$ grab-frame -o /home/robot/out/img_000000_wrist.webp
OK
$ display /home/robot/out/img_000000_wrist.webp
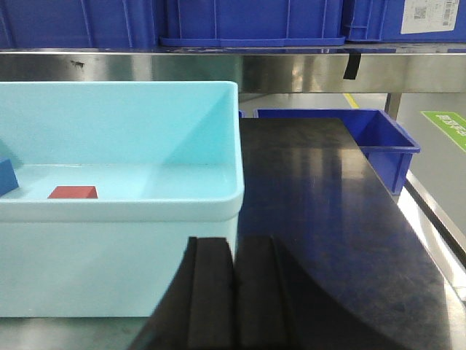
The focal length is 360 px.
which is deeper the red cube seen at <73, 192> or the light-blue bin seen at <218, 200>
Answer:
That would be the red cube.
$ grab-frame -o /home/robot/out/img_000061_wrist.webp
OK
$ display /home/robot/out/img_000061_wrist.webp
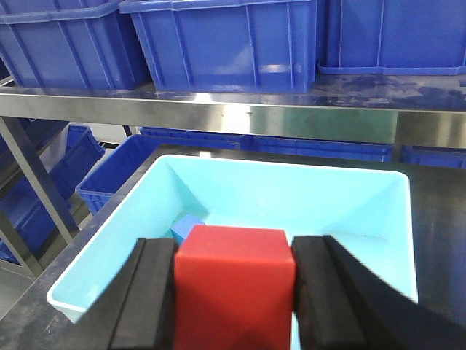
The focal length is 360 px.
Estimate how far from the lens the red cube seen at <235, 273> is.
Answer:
Estimated at 3.9 inches.
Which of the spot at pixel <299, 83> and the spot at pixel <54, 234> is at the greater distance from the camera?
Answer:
The spot at pixel <54, 234> is further.
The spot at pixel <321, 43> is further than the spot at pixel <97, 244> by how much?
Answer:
Just about 11.1 inches.
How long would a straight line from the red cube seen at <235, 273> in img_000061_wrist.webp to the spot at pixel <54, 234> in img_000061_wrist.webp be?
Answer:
Roughly 61.4 inches.
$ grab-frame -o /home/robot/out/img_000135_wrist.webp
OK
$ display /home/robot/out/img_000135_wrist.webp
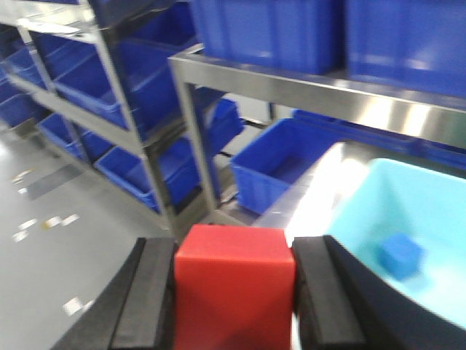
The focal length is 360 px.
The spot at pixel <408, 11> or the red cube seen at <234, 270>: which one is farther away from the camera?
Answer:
I'd go with the spot at pixel <408, 11>.
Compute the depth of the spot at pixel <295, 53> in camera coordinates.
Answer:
I'd estimate 25.6 inches.
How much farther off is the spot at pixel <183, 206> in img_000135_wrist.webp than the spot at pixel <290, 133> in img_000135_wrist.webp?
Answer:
10.8 inches.
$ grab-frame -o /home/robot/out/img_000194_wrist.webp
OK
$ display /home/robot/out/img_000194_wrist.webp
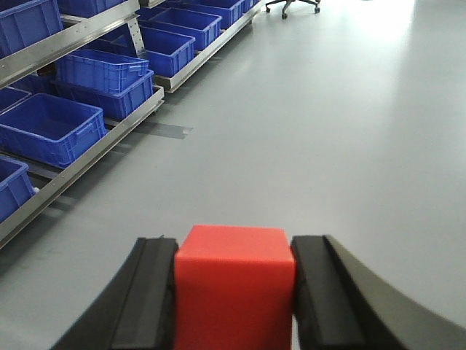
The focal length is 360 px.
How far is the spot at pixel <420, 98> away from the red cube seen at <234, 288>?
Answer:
I'd say 89.8 inches.
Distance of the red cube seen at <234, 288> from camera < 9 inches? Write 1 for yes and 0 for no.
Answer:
1
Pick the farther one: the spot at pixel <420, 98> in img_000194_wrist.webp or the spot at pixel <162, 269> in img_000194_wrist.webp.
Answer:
The spot at pixel <420, 98> in img_000194_wrist.webp is further.
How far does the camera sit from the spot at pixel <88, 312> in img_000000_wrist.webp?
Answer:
That's 9.3 inches.
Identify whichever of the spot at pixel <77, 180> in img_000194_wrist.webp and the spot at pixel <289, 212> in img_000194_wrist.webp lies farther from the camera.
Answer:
I think the spot at pixel <77, 180> in img_000194_wrist.webp.
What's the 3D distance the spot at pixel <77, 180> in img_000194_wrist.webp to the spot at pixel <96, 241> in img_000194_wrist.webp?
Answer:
The distance is about 19.8 inches.
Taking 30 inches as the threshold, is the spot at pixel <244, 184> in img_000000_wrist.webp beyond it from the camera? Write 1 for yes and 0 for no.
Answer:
0
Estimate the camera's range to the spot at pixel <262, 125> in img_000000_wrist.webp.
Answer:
The depth is 21.9 inches.
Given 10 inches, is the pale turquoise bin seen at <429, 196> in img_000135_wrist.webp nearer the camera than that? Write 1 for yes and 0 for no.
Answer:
0
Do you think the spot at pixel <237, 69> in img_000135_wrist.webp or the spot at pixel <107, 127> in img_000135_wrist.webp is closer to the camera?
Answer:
The spot at pixel <237, 69> in img_000135_wrist.webp, it seems.
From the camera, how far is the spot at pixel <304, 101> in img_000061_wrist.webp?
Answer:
22.5 inches, roughly.
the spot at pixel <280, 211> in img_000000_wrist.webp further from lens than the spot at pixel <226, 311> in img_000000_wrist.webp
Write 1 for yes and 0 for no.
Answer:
1
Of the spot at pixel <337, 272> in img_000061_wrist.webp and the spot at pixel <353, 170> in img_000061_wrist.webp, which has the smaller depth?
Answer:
The spot at pixel <337, 272> in img_000061_wrist.webp is the nearer one.
